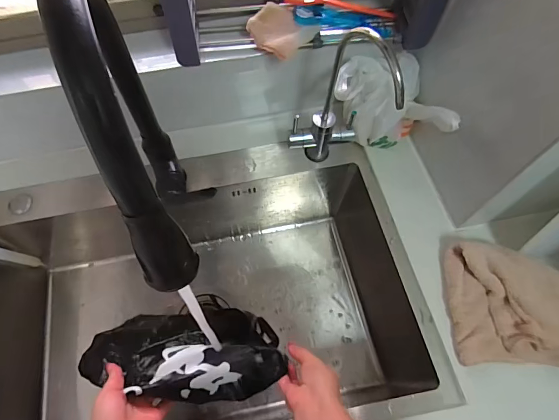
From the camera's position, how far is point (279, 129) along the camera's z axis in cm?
64.2

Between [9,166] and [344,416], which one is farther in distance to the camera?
[9,166]

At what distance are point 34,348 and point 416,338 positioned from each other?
2.046 feet

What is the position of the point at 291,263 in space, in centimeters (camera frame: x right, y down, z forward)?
(2.3, 10.9, 75.1)

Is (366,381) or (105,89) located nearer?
(105,89)

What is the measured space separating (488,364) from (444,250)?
15.5cm

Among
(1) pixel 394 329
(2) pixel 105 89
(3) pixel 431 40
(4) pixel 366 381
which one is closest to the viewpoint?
(2) pixel 105 89

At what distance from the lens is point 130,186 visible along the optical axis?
0.240 m

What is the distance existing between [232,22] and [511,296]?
531 mm

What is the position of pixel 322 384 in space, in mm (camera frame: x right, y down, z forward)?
(46, 191, 409)

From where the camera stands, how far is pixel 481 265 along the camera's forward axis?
0.520 m

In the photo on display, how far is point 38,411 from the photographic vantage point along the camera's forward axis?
0.594m

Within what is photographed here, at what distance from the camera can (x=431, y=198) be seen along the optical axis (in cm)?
59.3

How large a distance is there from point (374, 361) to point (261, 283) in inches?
9.70

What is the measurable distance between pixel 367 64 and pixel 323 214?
30.6 cm

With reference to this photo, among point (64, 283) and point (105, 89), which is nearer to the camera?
point (105, 89)

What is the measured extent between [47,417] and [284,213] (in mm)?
542

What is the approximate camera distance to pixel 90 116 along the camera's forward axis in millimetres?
206

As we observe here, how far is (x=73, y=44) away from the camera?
0.196m

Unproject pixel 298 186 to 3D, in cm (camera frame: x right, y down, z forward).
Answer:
(3.5, -4.4, 71.6)

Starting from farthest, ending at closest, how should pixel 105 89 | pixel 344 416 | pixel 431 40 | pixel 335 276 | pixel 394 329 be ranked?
pixel 335 276 → pixel 394 329 → pixel 431 40 → pixel 344 416 → pixel 105 89

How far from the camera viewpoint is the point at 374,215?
0.593 metres

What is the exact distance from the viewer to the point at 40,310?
65.3 centimetres
